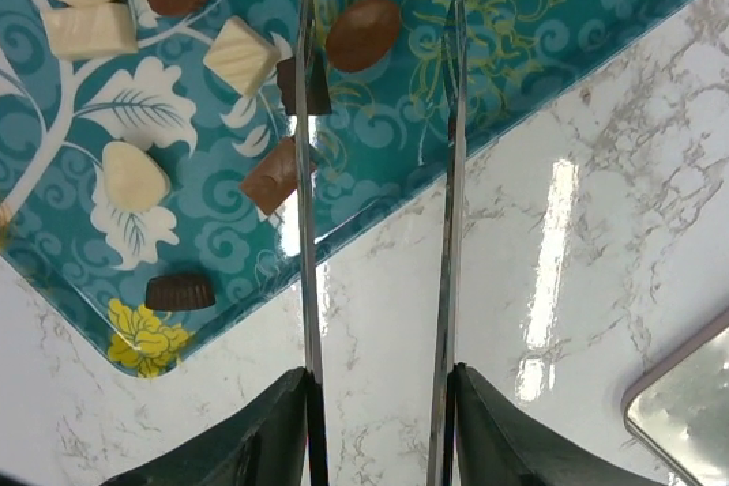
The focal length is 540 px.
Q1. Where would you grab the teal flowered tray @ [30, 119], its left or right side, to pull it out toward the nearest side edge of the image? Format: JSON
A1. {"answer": "left"}

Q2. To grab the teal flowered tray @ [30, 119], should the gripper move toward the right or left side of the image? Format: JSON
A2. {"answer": "left"}

